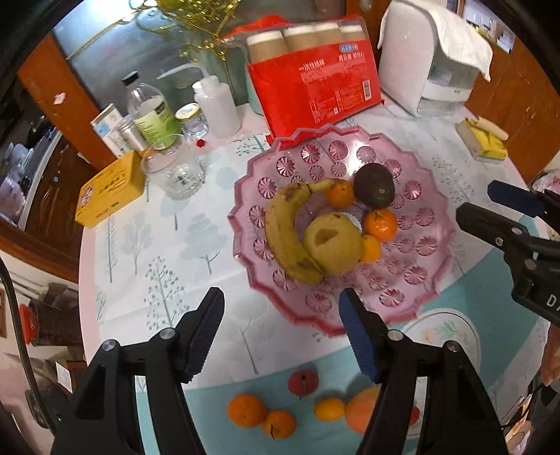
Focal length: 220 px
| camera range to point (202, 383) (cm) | 22.7 |
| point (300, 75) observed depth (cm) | 25.7 |
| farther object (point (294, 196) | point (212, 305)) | point (294, 196) |
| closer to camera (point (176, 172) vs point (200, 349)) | point (200, 349) |
